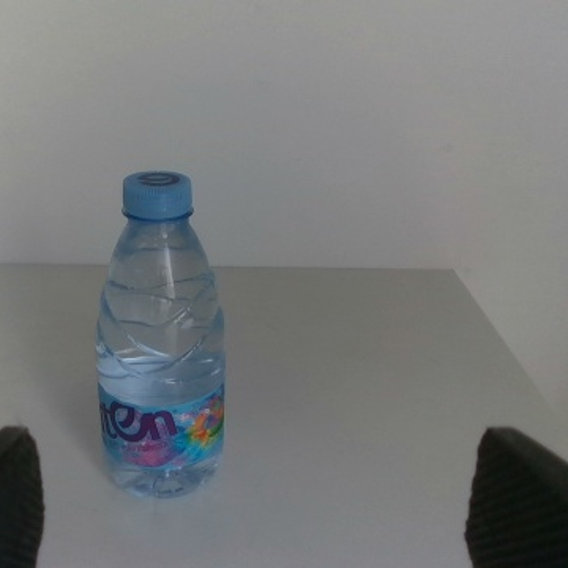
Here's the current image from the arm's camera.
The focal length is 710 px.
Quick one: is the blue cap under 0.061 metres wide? yes
